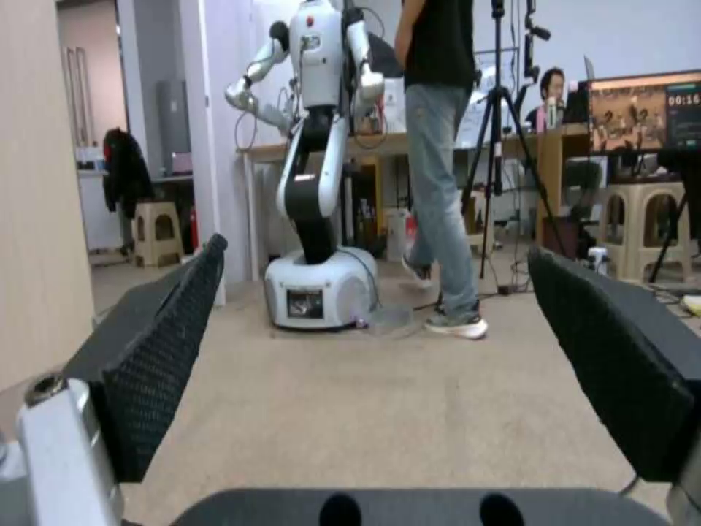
point (554, 160) vs point (527, 334) depth delta - 1.02 meters.
point (152, 133) vs point (632, 117) depth delta - 3.01 meters.
point (491, 261) vs point (20, 199) depth delta - 1.20 meters.
range point (527, 334) to point (20, 199) - 2.05 meters.
depth of point (75, 318) - 1.55 meters.
